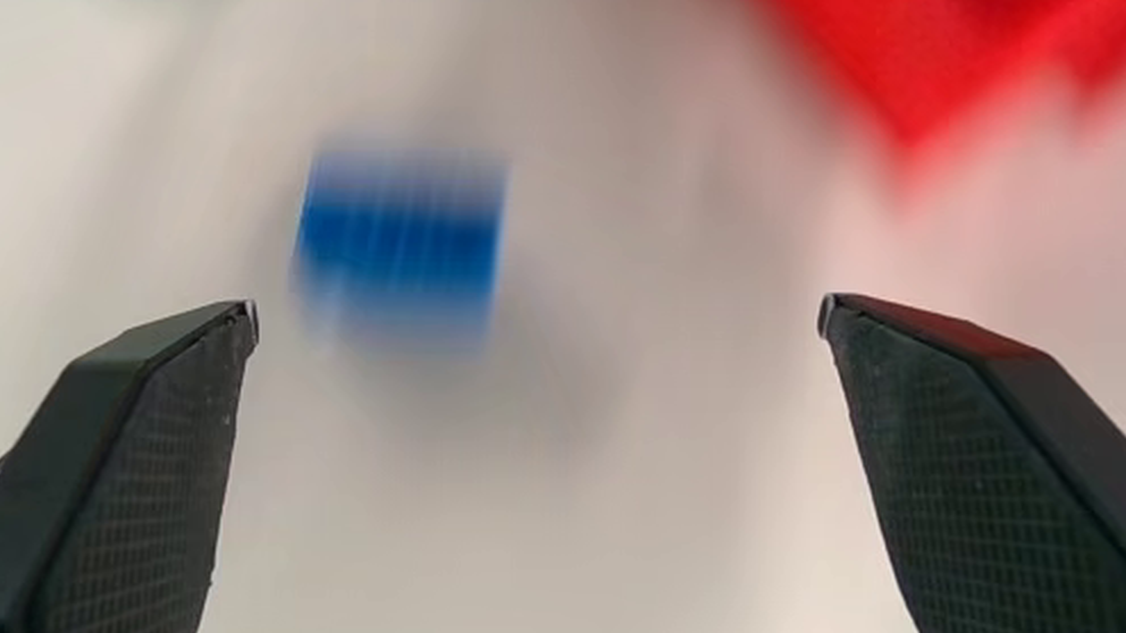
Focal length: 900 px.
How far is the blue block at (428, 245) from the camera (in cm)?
15.2
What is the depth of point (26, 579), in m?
0.058
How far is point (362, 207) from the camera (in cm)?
15.3
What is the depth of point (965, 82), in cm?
15.5
